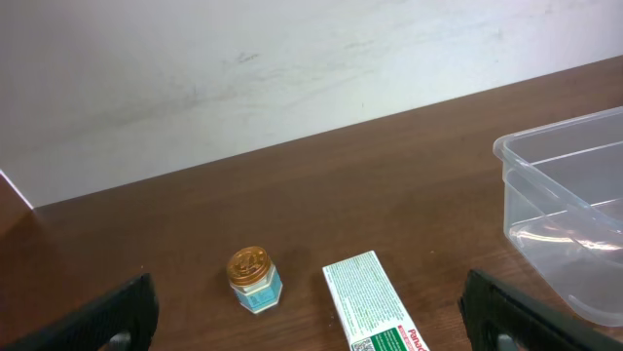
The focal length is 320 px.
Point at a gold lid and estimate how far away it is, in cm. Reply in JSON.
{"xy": [249, 261], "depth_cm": 28.7}
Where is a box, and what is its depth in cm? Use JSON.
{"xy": [377, 323], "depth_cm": 22.8}
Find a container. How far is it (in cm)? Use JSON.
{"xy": [561, 157], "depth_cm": 28.2}
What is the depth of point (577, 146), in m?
0.279
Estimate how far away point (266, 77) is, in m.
0.559
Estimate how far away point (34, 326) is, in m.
0.358
